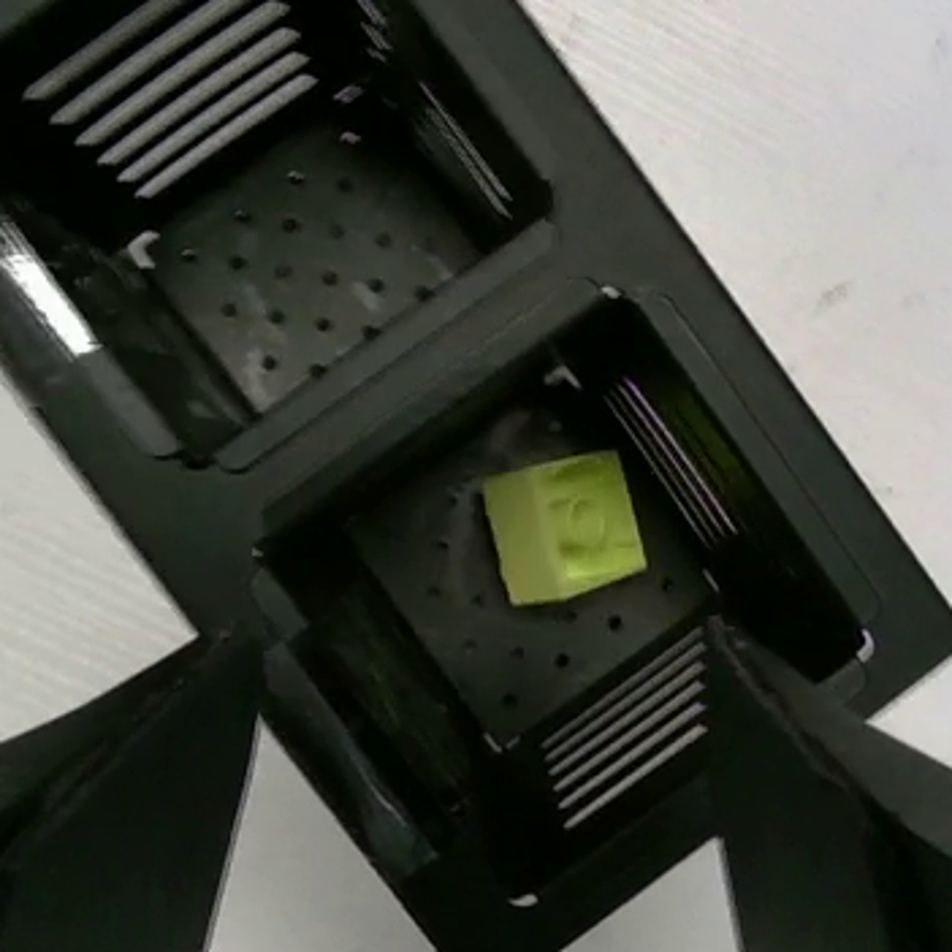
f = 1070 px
(1) If this image were displayed mirrored, would the part of the black container at 248,169 show up on the right or left half?
Solution: right
(2) Would the part of the black container at 248,169 survive a crop that discards the right half of the image?
Solution: yes
